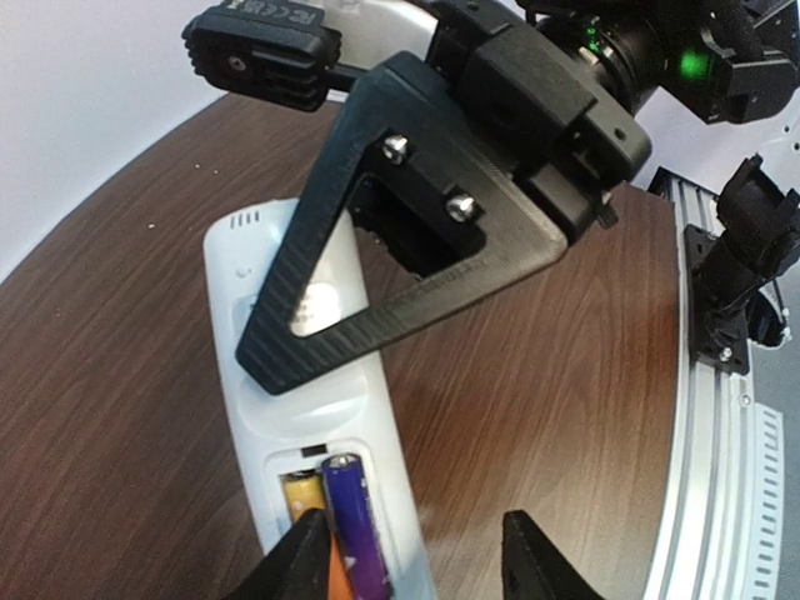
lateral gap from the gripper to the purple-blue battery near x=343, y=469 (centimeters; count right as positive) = -1.8
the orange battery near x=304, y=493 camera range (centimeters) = 9.8
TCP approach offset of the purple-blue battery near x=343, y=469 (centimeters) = 1.0
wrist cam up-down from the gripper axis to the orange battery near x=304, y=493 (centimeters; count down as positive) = -0.5
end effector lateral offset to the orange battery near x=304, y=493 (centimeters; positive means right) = -2.8
